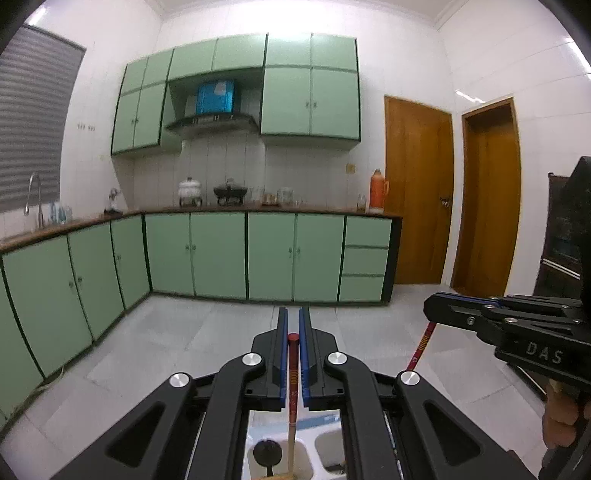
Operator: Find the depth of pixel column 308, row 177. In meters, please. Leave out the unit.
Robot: 2.165
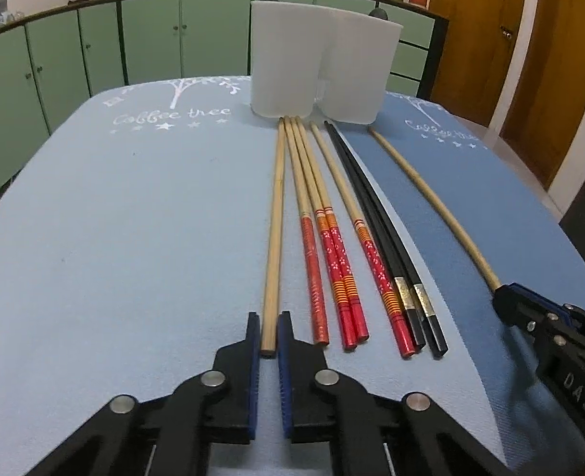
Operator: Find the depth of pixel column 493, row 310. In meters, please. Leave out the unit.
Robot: 0.147
